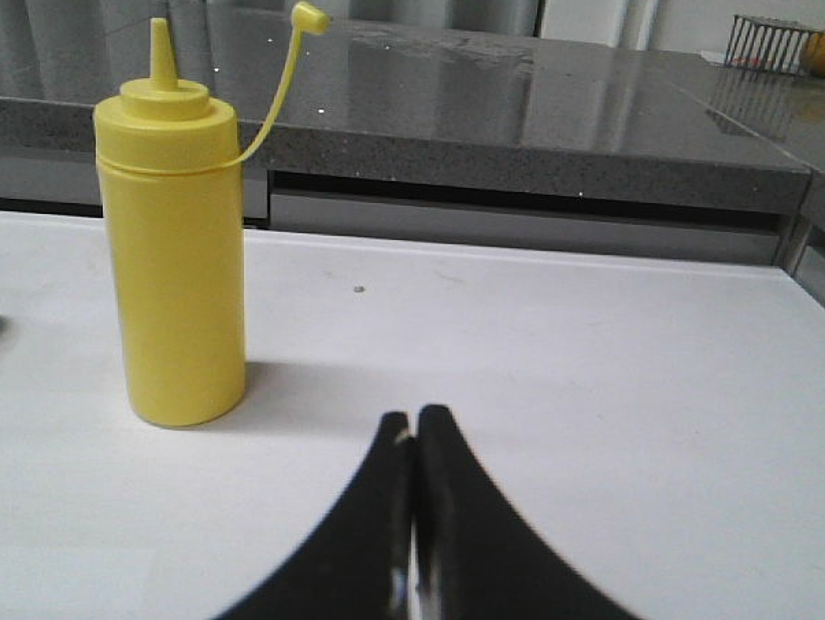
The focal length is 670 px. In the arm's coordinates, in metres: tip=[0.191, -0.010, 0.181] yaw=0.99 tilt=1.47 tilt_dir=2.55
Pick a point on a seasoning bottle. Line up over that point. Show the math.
Seasoning bottle: pixel (174, 255)
Going straight down, the gripper lands at: (432, 460)
Error right in the image ≈ -0.109 m
Error up in the image ≈ 0.193 m
Image right, in the arm's axes = (cos(yaw), sin(yaw)) = (cos(0.99), sin(0.99)) = (0.549, 0.836)
Image up, in the arm's axes = (-sin(yaw), cos(yaw)) = (-0.836, 0.549)
Move = error right · image right + error up · image up = -0.109 · (0.549, 0.836) + 0.193 · (-0.836, 0.549) = (-0.221, 0.015) m
Goal = tip + move = (0.191, -0.010) + (-0.221, 0.015) = (-0.030, 0.005) m
Distance to move = √((-0.221)² + 0.015²) = 0.222 m
Lined up before the move (within 0.02 m)? 0.222 ≥ 0.02, so no
